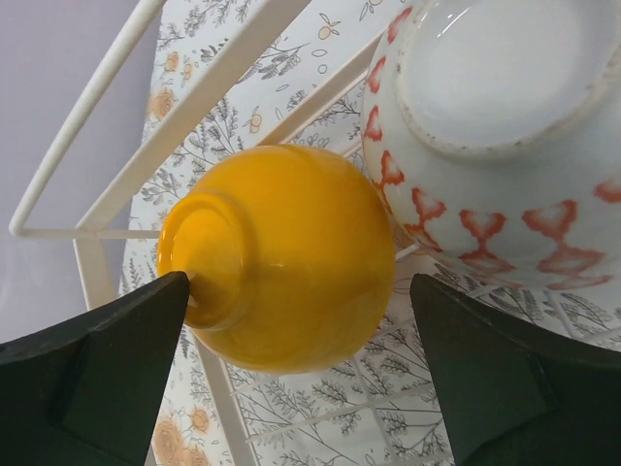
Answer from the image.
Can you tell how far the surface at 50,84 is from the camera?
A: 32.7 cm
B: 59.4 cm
A
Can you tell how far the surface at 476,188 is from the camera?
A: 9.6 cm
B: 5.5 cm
A
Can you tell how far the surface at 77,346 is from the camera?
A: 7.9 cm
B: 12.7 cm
A
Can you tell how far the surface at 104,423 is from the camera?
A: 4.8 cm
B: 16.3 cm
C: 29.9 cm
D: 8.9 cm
D
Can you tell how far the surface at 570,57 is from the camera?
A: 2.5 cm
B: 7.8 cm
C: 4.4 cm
B
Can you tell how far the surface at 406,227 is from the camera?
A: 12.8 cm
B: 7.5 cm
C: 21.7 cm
A
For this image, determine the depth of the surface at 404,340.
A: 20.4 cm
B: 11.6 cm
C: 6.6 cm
A
